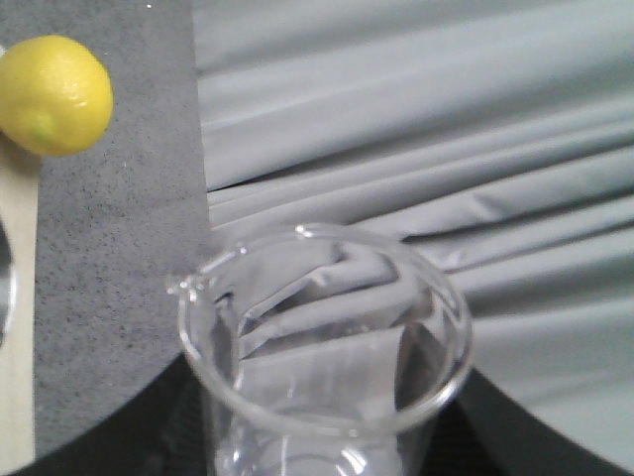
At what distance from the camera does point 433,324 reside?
13.9cm

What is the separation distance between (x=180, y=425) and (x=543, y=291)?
537 millimetres

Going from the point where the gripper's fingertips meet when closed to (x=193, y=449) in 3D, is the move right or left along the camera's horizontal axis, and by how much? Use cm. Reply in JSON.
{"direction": "left", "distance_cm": 2.3}

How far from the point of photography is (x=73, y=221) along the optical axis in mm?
372

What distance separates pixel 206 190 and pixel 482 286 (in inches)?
14.74

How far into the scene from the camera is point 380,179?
0.599 m

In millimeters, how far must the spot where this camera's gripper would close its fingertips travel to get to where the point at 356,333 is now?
11

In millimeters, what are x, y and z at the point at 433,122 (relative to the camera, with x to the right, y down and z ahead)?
(149, -138, 643)

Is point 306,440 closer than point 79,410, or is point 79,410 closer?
point 306,440

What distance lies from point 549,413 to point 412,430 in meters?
0.501

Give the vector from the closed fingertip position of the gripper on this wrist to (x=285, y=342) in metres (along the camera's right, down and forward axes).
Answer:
(-0.009, -0.005, -0.004)

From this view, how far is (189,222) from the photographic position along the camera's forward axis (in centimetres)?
58.3

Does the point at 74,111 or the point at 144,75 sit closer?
the point at 74,111

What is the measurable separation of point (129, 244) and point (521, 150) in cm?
43.9

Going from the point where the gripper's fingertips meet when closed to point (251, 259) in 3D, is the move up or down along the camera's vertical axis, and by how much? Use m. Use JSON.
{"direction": "up", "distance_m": 0.025}

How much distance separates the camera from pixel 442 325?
0.153 m

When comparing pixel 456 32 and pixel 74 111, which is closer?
pixel 74 111

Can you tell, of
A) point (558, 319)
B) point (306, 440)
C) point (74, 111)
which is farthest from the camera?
point (558, 319)

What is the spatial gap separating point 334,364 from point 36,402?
10.42 inches

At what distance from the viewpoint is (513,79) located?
61.6cm

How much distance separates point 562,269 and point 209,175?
1.487ft

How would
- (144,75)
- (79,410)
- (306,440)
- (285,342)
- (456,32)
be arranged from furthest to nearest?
1. (456,32)
2. (144,75)
3. (79,410)
4. (285,342)
5. (306,440)

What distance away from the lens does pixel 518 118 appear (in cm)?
63.3

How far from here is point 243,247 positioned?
10.3cm

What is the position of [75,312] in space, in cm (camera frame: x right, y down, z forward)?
(-17.6, 6.1, 35.2)

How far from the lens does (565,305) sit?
537 millimetres

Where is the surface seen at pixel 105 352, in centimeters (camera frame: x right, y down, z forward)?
(-16.4, 9.5, 37.3)
